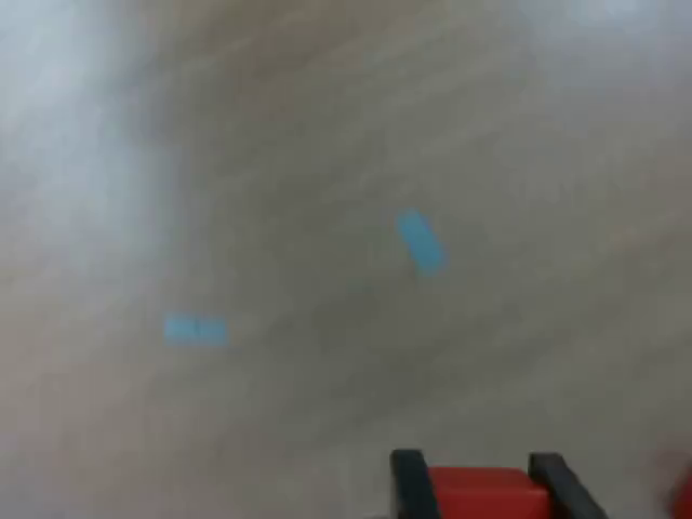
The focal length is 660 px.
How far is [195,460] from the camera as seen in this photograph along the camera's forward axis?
0.842ft

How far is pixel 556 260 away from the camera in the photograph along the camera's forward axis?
25.0cm

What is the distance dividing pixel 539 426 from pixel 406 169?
0.11 m

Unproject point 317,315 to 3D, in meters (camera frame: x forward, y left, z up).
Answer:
(0.251, 0.011, -0.020)

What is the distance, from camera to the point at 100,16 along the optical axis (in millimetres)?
238

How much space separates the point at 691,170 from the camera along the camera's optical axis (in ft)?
0.81

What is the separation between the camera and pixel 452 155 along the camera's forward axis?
0.805 feet

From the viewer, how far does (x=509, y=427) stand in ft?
0.84

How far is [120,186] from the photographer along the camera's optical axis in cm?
24.5

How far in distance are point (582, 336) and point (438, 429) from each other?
0.215 feet

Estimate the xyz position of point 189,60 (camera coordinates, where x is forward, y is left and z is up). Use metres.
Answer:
(0.240, 0.056, 0.073)

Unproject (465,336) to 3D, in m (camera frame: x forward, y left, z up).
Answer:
(0.253, -0.046, -0.029)

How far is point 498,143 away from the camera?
0.24 meters

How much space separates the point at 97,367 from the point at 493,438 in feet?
0.50

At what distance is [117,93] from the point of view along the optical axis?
0.24 meters

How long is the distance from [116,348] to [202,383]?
0.04 meters

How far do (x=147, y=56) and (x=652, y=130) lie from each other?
0.19 m

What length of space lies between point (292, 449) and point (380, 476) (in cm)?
3.6
